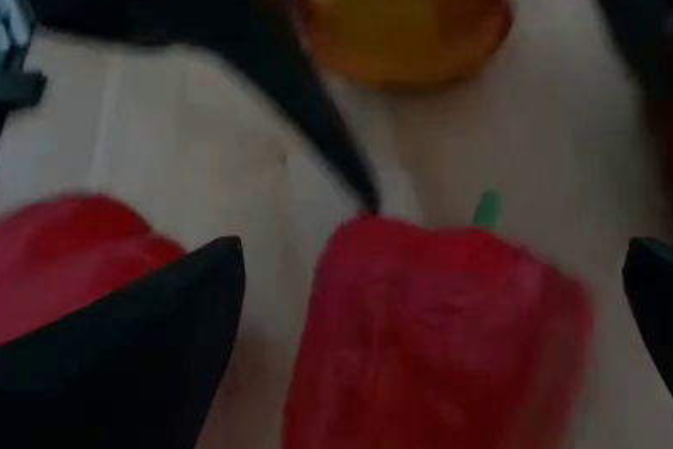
<question>If the picture were flipped upside down, would the pepper at (435,349) be below the red-yellow apple at (401,2)?</question>
<answer>No</answer>
<question>Ranked by vertical place in the image, with rank 1 nearest the top edge, which of the pepper at (435,349) or the red-yellow apple at (401,2) has the lower-numbered rank?</question>
<answer>The red-yellow apple</answer>
<question>Suppose someone stood far beyond both objects, looking straight back toward the camera. Which would be farther from them, the red-yellow apple at (401,2) or the pepper at (435,349)?</question>
<answer>The pepper</answer>
<question>If this were one lens of a stereo pair, which would show the larger disparity between left and right images: the red-yellow apple at (401,2) or the pepper at (435,349)?</question>
<answer>The pepper</answer>
